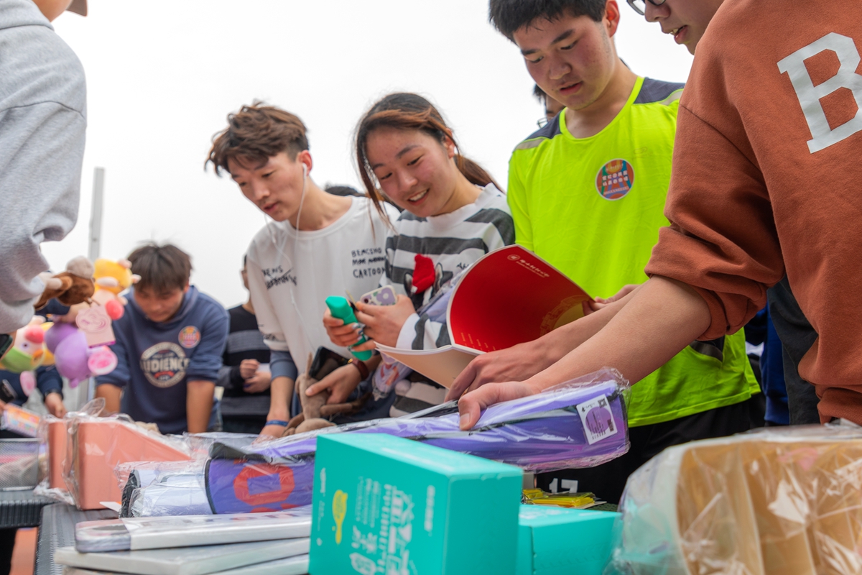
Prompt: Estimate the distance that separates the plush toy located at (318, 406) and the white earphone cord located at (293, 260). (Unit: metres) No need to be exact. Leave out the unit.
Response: 0.4

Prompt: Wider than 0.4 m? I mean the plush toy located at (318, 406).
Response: no

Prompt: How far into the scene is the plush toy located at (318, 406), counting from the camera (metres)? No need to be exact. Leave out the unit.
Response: 1.6

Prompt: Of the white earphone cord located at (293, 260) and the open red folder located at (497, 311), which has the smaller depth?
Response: open red folder

